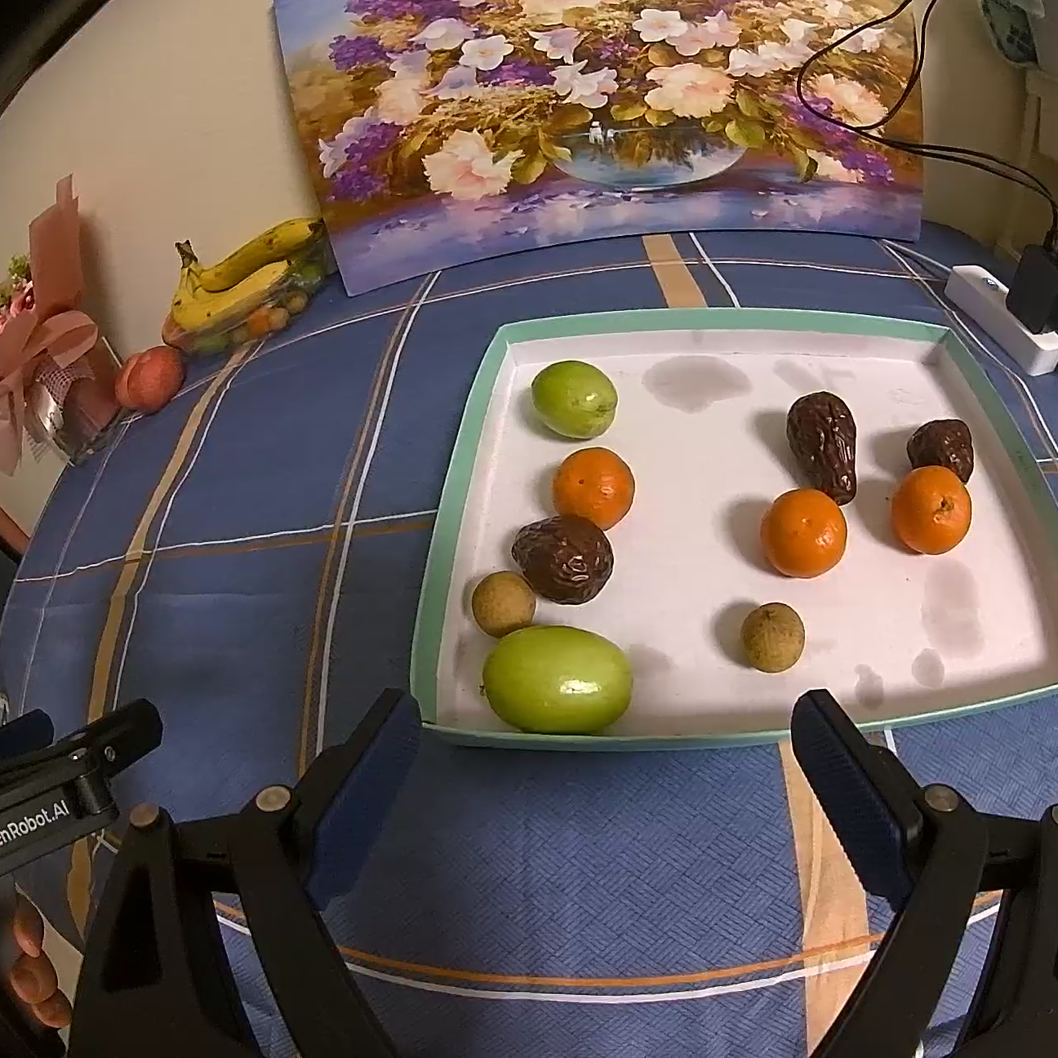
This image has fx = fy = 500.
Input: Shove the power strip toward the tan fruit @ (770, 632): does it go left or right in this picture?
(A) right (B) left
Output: B
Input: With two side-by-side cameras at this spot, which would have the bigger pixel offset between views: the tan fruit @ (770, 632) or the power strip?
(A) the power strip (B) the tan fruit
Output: B
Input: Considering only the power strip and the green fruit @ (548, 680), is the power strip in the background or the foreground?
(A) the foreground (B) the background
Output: B
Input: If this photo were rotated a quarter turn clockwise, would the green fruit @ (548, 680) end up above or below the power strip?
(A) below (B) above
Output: B
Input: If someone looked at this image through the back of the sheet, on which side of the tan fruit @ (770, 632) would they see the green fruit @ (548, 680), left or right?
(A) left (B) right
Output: B
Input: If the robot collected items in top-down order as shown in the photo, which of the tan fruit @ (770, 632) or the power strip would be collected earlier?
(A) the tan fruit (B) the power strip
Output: B
